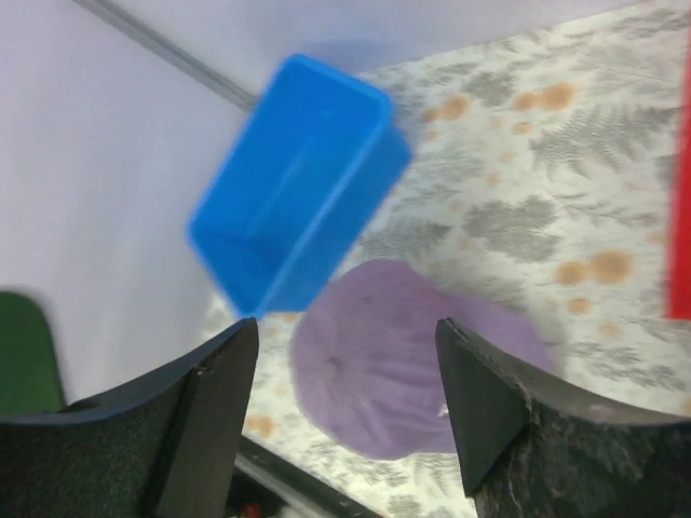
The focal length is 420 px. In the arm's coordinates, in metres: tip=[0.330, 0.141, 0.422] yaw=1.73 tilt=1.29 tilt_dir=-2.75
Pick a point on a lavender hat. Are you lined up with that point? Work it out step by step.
Lavender hat: pixel (363, 351)
Spot straight below the gripper: (594, 379)
Gap right in the picture ≈ -0.124 m
Gap up in the picture ≈ 0.017 m
Picture right, in the arm's axes = (cos(yaw), sin(yaw)) = (cos(1.73), sin(1.73)) = (-0.159, 0.987)
Picture up, in the arm's axes = (-sin(yaw), cos(yaw)) = (-0.987, -0.159)
Move = gap right × picture right + gap up × picture up = -0.124 × (-0.159, 0.987) + 0.017 × (-0.987, -0.159) = (0.003, -0.125) m
Target = tip + move = (0.330, 0.141) + (0.003, -0.125) = (0.333, 0.016) m
Distance to move = √(0.003² + (-0.125)²) = 0.125 m
Lined up (within 0.02 m)? 0.125 ≥ 0.02, so no
